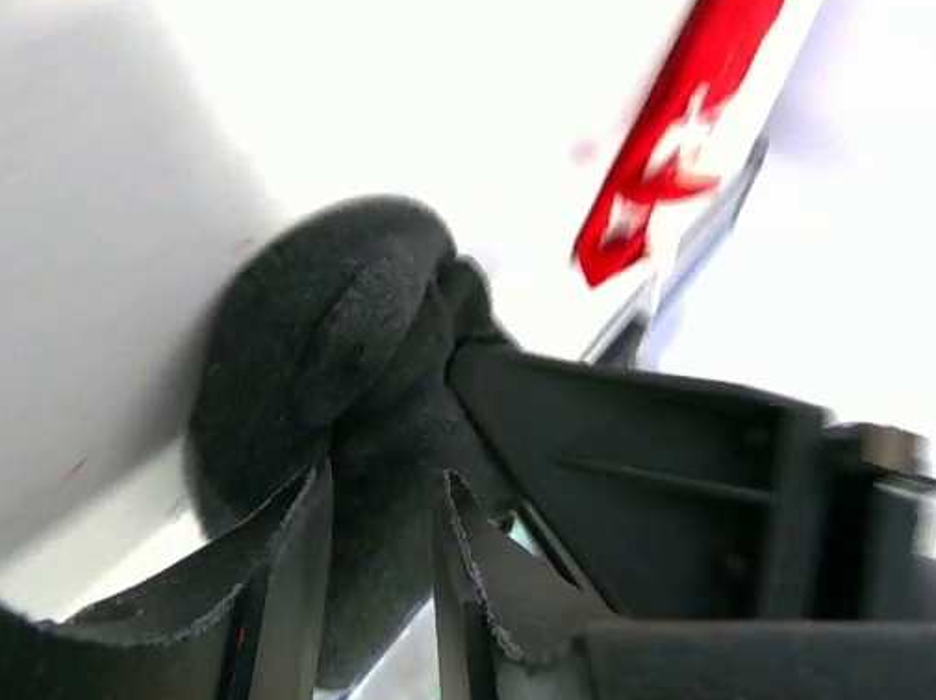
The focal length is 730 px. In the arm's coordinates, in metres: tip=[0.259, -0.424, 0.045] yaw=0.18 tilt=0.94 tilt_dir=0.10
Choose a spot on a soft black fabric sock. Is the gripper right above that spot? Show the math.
Soft black fabric sock: pixel (341, 325)
Where the gripper would land: (319, 439)
Offset right in the picture ≈ 0.012 m
Offset up in the picture ≈ 0.025 m
Picture right, in the arm's axes = (cos(yaw), sin(yaw)) = (cos(0.18), sin(0.18)) = (0.984, 0.179)
Picture up, in the arm's axes = (-sin(yaw), cos(yaw)) = (-0.179, 0.984)
Move = offset right × picture right + offset up × picture up = 0.012 × (0.984, 0.179) + 0.025 × (-0.179, 0.984) = (0.007, 0.027) m
Target = tip + move = (0.259, -0.424) + (0.007, 0.027) = (0.266, -0.397) m
Length of the move = √(0.007² + 0.027²) = 0.028 m
Lined up (within 0.02 m)? 0.028 ≥ 0.02, so no
